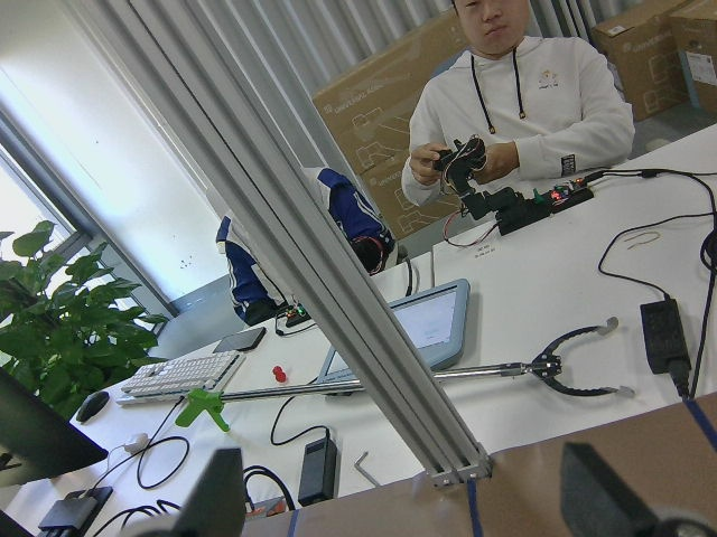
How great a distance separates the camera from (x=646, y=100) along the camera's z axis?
8.973 ft

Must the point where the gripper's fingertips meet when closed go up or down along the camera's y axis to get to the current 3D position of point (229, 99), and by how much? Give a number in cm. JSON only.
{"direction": "up", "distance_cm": 18.2}

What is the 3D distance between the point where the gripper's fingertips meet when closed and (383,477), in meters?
0.64

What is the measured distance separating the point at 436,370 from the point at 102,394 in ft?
3.69

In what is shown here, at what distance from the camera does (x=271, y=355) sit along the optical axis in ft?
3.94

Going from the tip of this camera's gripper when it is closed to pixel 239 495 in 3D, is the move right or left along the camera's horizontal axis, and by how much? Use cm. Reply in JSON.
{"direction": "left", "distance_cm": 4.4}

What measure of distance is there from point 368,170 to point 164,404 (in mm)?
1969

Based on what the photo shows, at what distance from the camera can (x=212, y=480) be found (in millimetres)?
125

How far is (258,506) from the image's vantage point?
0.80 meters

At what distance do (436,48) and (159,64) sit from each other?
256.2 centimetres

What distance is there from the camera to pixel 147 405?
4.409 feet

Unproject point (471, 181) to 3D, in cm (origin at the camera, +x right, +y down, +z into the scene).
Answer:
(25.3, -20.0, 119.7)

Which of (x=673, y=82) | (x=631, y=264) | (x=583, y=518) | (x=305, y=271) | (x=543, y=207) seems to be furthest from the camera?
(x=673, y=82)

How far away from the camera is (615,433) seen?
0.53 m

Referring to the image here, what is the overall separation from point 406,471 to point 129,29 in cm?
62.9

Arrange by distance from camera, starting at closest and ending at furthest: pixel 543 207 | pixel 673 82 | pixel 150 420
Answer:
pixel 543 207 < pixel 150 420 < pixel 673 82

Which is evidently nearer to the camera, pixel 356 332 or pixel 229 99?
pixel 229 99

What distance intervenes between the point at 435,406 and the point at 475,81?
1.10m

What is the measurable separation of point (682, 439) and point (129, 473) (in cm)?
105.7

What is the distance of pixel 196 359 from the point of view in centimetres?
133.5

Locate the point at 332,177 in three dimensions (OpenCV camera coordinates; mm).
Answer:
(-87, -278, 1583)

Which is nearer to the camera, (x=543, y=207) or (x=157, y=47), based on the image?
(x=157, y=47)

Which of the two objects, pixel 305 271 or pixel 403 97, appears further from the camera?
pixel 403 97

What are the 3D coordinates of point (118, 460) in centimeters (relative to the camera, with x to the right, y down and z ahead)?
(-55.8, 44.2, 119.5)

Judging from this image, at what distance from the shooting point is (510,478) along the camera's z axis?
21.75 inches

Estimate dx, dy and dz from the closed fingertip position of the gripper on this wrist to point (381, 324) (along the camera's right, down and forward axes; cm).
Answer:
(0.7, -0.7, 31.1)

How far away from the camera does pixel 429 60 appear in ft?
8.87
